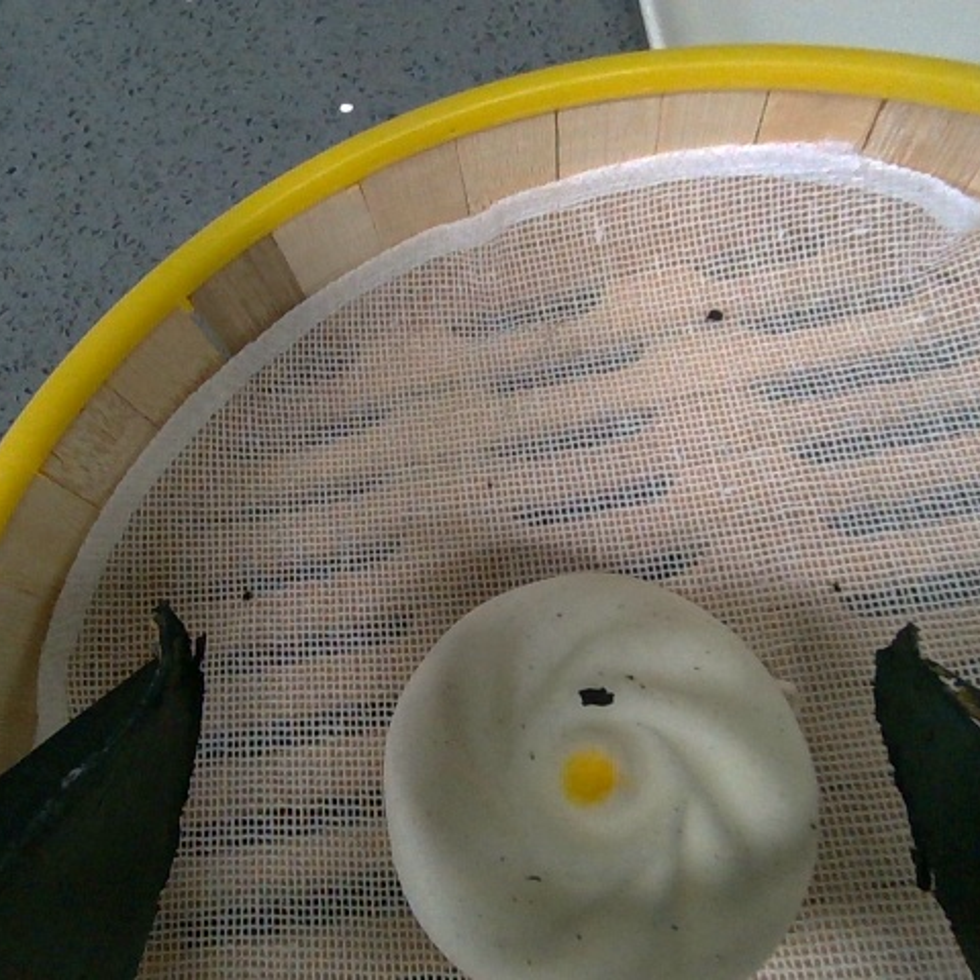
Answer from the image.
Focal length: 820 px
Relative to the gripper's fingertips, the off-white bun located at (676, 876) is positioned 2 cm to the right, 1 cm down and 2 cm back.
